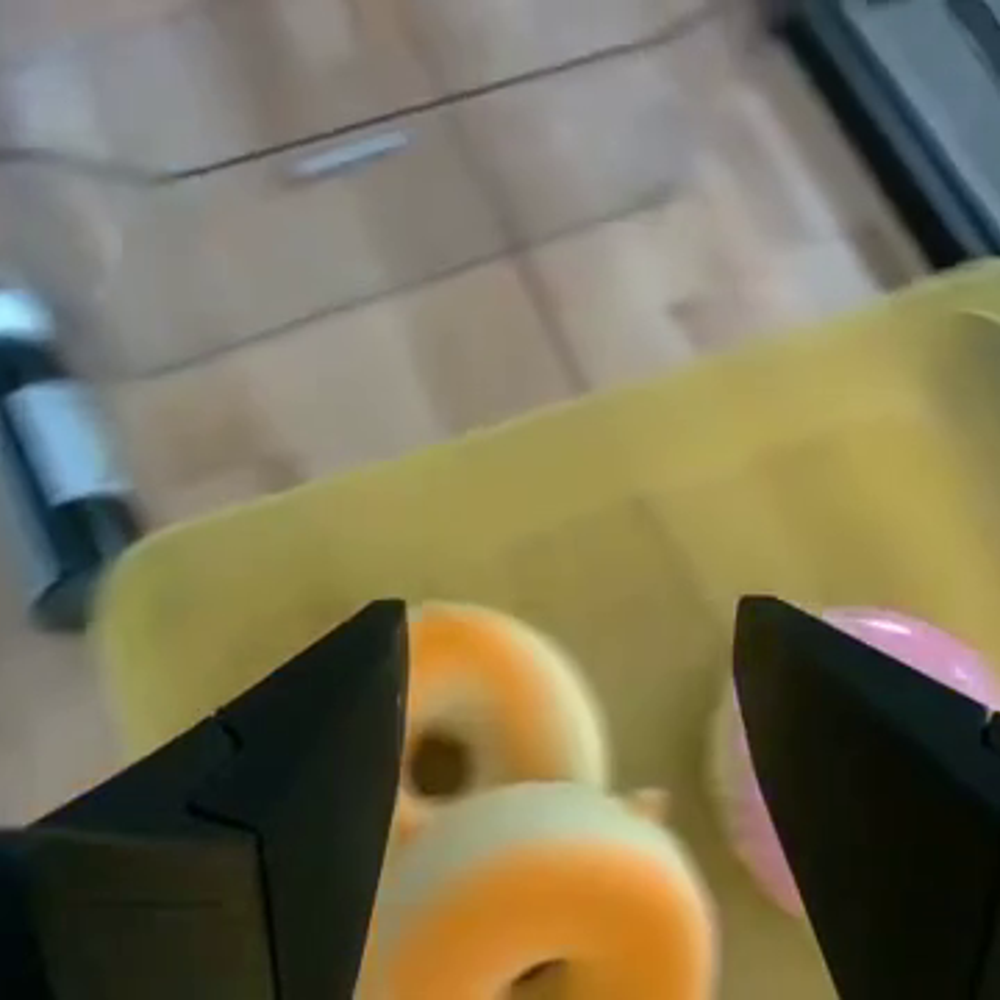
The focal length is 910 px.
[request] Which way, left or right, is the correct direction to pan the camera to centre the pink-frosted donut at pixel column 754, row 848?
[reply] right
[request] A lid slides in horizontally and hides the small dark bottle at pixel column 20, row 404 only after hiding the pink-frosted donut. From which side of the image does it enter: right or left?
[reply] right
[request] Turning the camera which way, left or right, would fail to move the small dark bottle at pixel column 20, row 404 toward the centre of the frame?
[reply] right
